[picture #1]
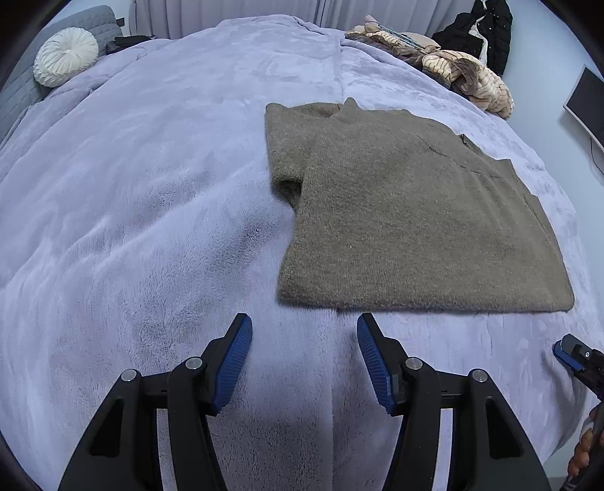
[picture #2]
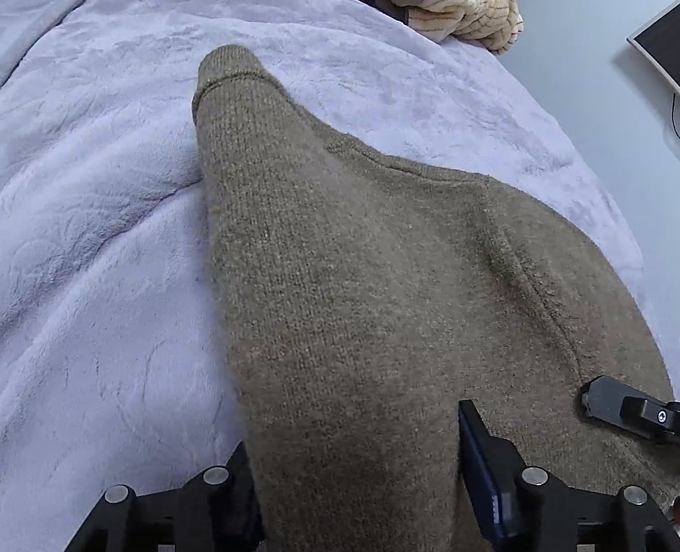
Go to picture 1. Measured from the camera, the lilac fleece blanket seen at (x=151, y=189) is 152 mm away.
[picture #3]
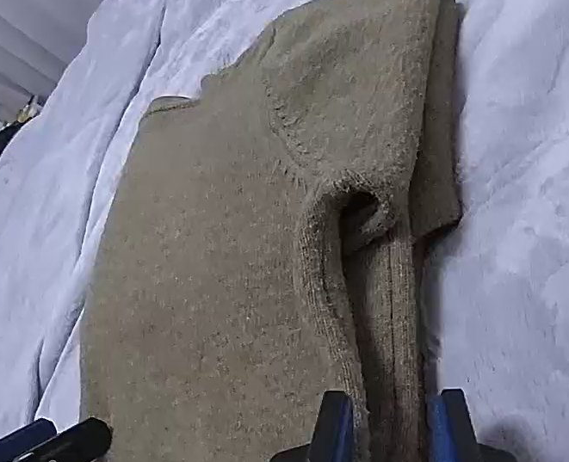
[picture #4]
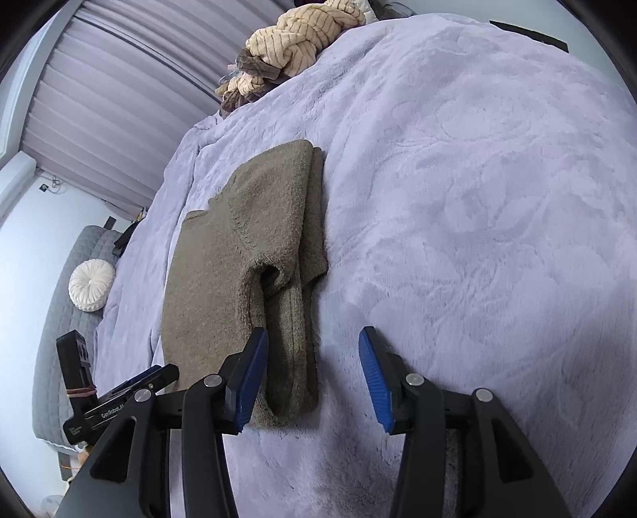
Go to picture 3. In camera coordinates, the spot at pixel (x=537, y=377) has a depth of 119 mm.
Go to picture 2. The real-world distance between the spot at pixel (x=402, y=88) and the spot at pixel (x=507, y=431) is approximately 259 mm.
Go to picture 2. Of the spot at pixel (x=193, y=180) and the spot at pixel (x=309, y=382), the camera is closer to the spot at pixel (x=309, y=382).
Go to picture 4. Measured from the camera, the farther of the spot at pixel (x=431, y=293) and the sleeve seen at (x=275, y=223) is the sleeve seen at (x=275, y=223).
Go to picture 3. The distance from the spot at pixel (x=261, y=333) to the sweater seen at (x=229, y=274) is 36 mm.
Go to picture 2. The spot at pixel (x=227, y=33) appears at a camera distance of 205 mm.
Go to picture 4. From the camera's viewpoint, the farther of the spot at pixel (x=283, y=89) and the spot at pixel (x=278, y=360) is the spot at pixel (x=283, y=89).
